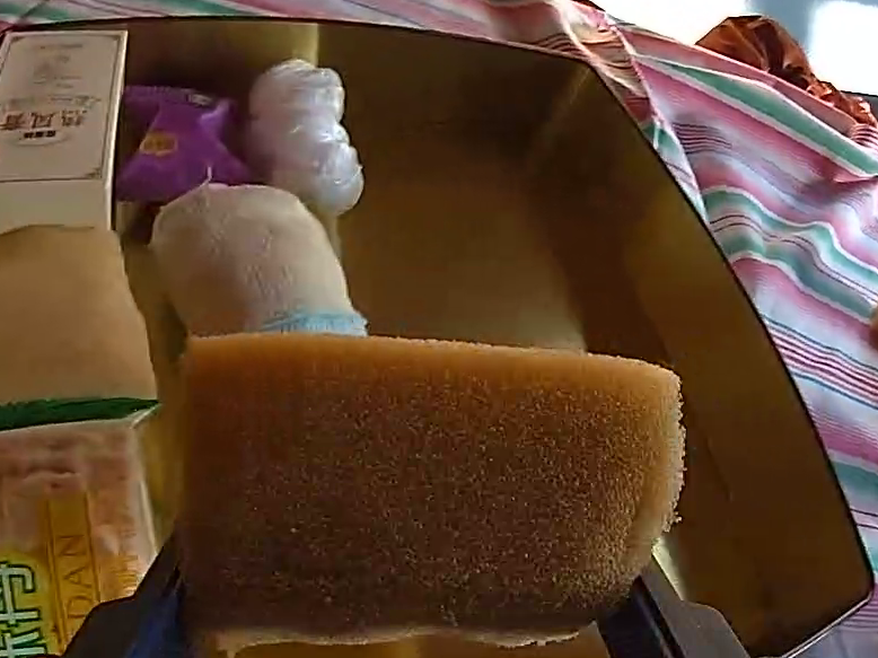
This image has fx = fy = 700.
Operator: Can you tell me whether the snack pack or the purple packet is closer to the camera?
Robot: The snack pack
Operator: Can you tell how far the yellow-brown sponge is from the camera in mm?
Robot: 97mm
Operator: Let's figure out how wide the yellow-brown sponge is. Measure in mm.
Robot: 43mm
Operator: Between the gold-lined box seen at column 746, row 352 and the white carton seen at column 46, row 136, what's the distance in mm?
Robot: 259mm
